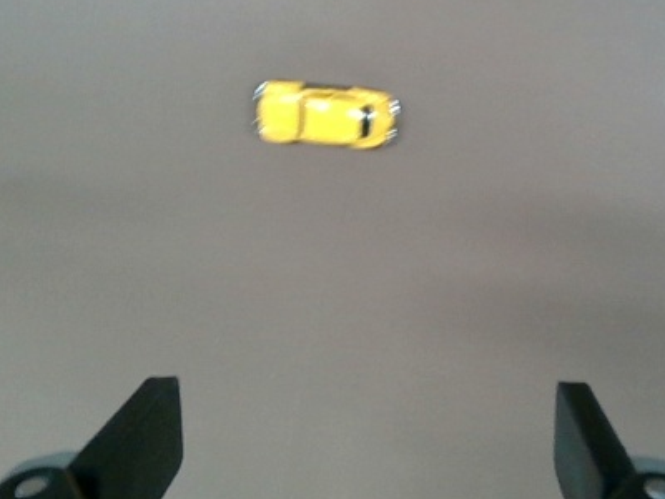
From the tips of the fingers, how far forward along the approach axis is the yellow beetle car in cm?

34.2 centimetres

To aim at the yellow beetle car, must I shift up or down in what my camera sees?

Up

How far left or right of the fingertips is the yellow beetle car in cm?

8.2 centimetres to the left

